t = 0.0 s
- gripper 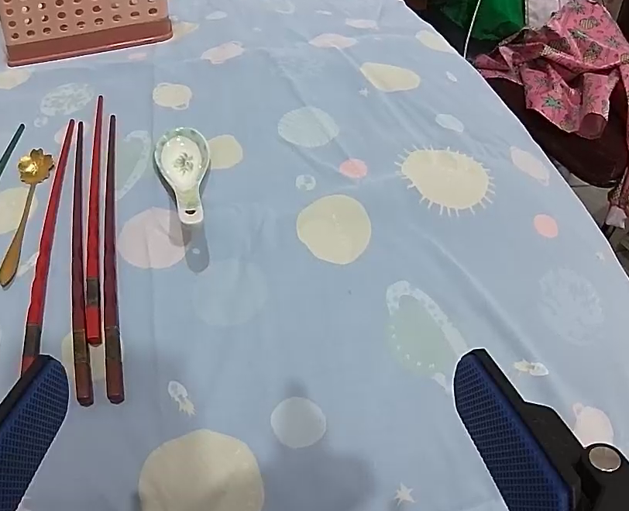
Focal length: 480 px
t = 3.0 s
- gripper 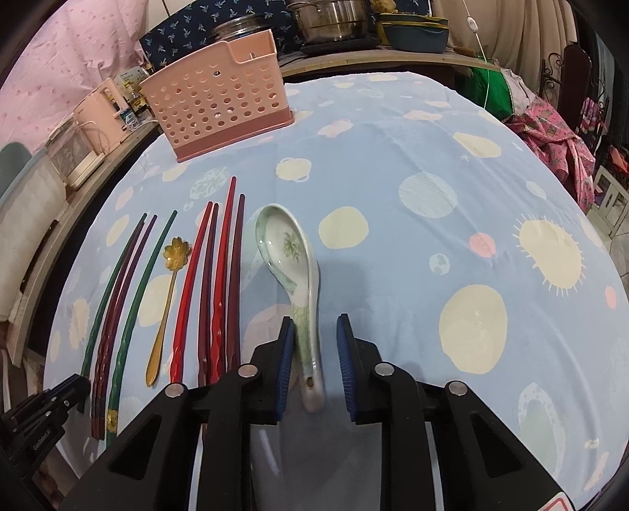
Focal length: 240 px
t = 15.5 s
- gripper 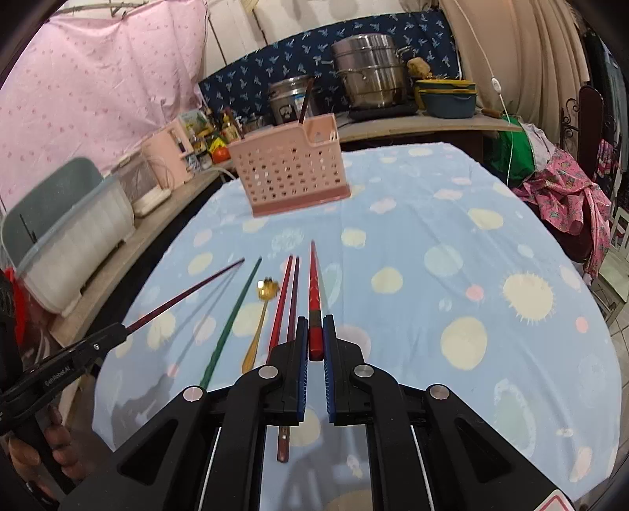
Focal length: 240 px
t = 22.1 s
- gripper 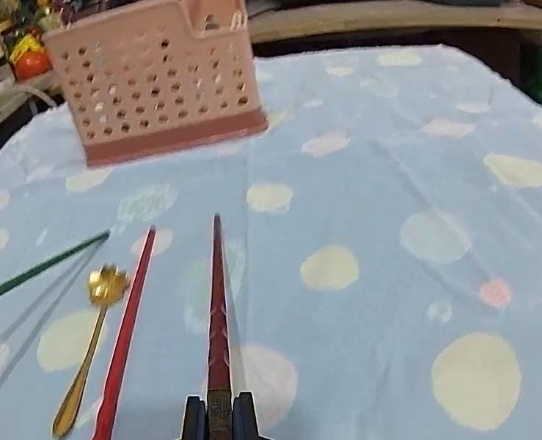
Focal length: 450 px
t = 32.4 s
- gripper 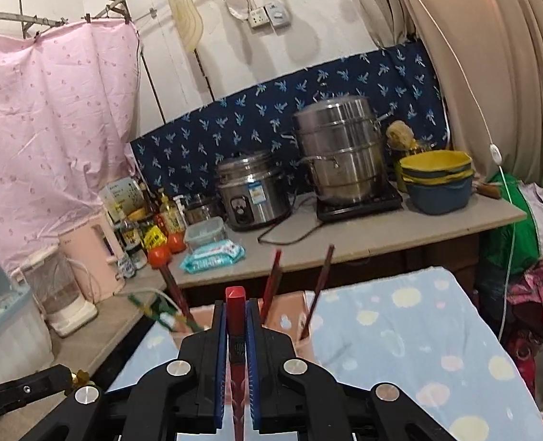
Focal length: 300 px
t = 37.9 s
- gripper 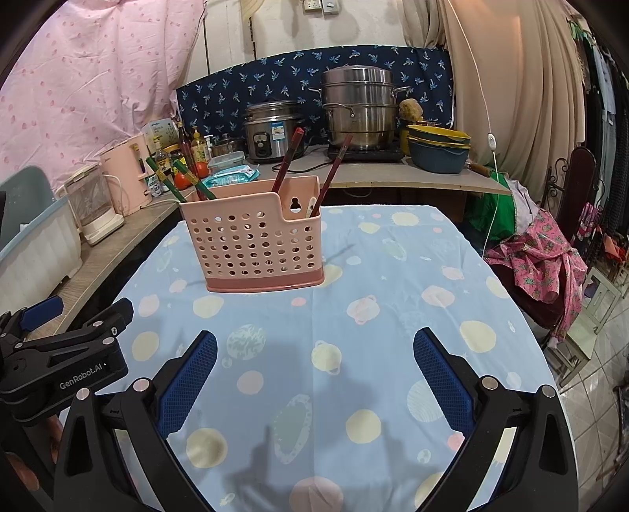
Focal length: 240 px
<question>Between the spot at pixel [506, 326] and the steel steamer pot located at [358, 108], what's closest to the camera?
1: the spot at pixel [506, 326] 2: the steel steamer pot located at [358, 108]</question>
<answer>1</answer>
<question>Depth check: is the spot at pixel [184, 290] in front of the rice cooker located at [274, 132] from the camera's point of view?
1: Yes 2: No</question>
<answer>1</answer>
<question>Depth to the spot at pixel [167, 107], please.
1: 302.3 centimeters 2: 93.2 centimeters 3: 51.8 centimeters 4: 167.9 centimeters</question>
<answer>2</answer>
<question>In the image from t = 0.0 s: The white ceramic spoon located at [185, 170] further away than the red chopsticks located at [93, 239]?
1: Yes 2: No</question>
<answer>1</answer>
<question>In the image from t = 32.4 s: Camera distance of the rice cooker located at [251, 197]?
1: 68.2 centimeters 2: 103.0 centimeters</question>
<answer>2</answer>
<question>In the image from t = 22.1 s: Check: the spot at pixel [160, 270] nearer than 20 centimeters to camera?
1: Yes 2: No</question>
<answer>2</answer>
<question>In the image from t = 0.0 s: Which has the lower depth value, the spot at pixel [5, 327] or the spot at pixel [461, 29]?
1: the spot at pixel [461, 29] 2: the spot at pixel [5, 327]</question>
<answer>2</answer>
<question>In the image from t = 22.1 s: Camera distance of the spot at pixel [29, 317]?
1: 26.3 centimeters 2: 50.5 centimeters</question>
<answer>1</answer>
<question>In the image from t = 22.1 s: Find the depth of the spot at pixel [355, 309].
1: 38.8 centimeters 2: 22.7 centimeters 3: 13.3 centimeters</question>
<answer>2</answer>
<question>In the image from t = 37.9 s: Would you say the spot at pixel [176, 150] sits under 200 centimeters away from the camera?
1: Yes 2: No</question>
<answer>1</answer>
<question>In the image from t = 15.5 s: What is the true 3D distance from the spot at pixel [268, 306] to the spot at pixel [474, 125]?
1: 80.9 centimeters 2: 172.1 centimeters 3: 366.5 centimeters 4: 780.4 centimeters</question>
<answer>1</answer>
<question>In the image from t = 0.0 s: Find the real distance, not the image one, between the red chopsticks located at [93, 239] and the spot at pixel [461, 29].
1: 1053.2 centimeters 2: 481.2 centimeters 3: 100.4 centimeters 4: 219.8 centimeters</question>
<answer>3</answer>
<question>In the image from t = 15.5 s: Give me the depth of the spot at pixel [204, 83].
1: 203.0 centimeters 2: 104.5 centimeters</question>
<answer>2</answer>
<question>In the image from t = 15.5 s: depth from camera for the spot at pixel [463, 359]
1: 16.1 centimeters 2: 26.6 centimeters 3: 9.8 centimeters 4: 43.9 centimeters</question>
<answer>1</answer>
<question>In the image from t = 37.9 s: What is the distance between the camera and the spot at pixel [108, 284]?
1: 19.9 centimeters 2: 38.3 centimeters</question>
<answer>2</answer>
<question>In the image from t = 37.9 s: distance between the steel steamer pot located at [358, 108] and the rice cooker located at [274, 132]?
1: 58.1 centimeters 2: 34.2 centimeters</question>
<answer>2</answer>
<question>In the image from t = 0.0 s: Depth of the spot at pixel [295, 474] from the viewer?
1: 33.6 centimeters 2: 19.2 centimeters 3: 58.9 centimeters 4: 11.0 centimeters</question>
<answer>2</answer>
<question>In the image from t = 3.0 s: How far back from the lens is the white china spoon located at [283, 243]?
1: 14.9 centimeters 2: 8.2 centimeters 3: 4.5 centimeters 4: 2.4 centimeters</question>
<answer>1</answer>
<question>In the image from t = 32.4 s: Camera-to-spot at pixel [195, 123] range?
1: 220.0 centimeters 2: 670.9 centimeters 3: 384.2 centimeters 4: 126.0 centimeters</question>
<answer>4</answer>
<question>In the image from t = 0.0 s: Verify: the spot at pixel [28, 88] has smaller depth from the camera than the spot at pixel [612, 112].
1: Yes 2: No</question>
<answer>1</answer>
